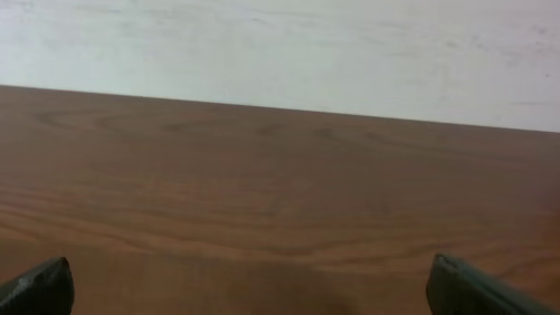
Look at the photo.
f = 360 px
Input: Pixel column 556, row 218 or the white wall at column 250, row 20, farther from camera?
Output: The white wall at column 250, row 20.
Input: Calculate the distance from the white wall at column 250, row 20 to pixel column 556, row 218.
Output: 45.1 centimetres.
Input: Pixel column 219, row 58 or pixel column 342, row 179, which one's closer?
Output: Pixel column 342, row 179.
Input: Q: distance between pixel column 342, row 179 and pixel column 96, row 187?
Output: 28.5 centimetres.
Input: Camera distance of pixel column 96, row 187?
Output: 38.2 centimetres.
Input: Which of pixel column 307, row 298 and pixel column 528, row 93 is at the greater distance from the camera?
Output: Pixel column 528, row 93.
